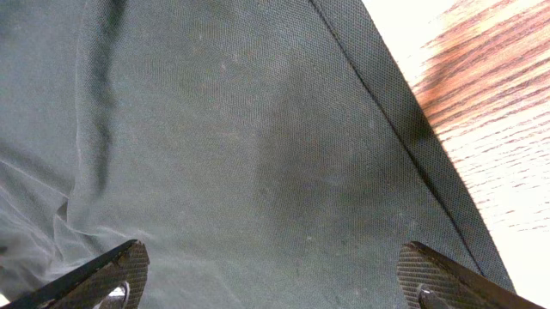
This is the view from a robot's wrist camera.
For the jaws to reach the fabric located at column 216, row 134, they need to travel 3.3 centimetres left, 1.3 centimetres up and 8.3 centimetres forward.
